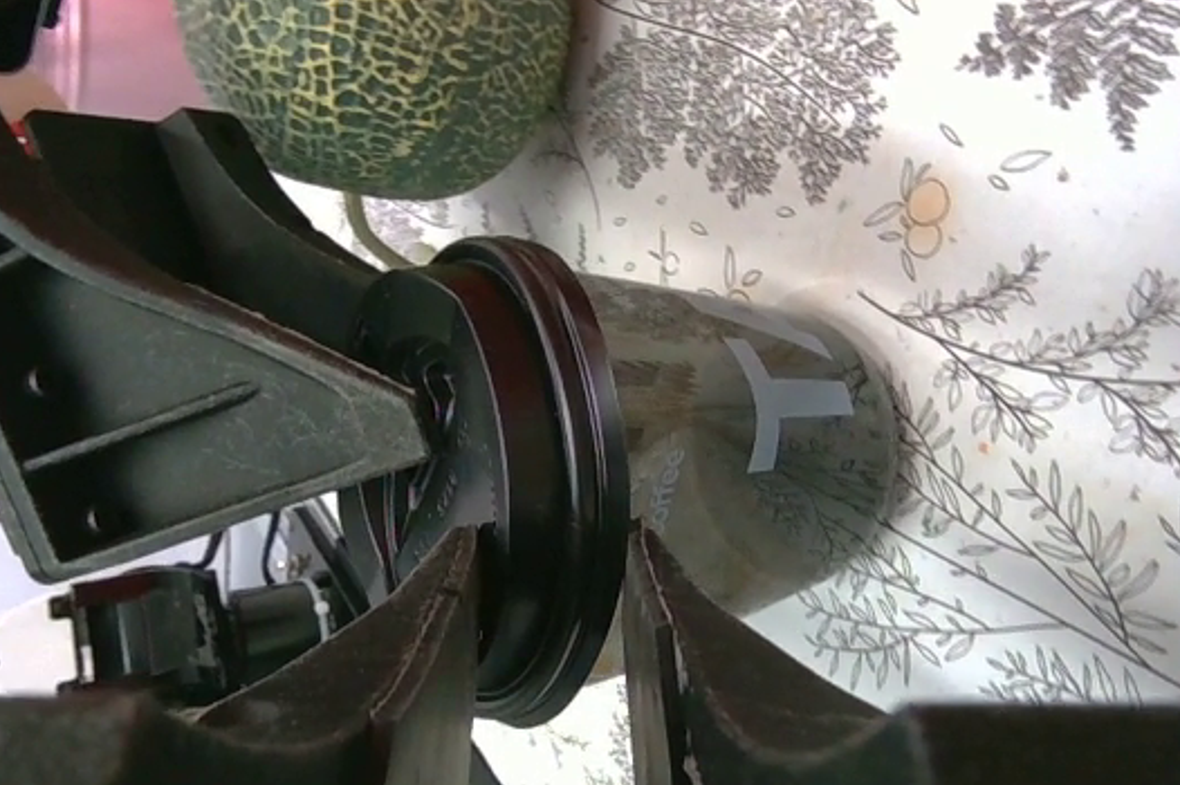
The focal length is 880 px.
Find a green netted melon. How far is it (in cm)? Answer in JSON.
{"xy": [375, 25], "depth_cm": 22.8}
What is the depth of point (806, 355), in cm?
18.6
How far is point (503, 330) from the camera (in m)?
0.140
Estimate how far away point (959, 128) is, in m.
0.180
